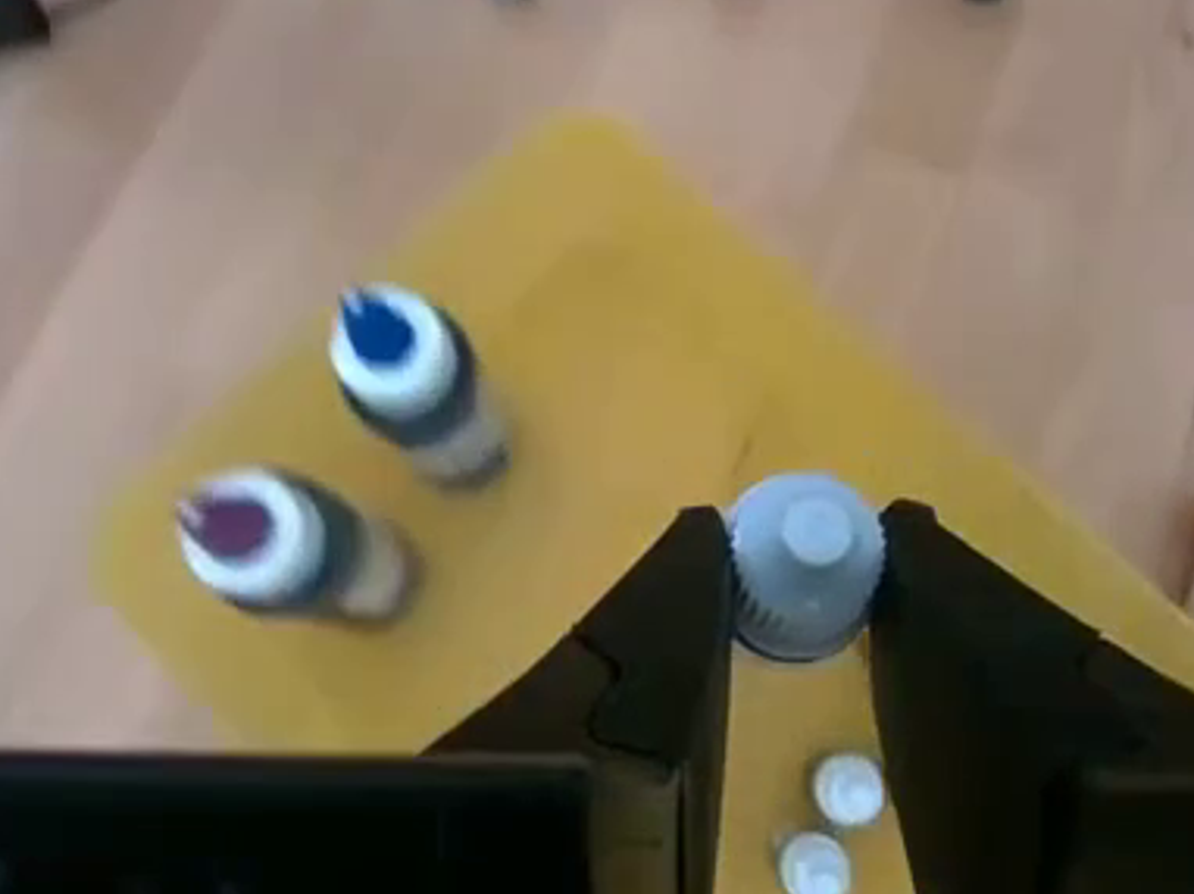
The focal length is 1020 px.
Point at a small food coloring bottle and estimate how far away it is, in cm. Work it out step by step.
Location: (801, 567)
Endpoints: (806, 473), (806, 661)
Span in pixels = 661 - 473 = 188 px
True span: about 1.8 cm
Depth = focal length * true span / span in pixels = 1020 * 1.8 / 188 = 9.8 cm
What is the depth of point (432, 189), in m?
0.359
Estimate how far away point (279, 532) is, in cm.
22.6
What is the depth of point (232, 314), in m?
0.343
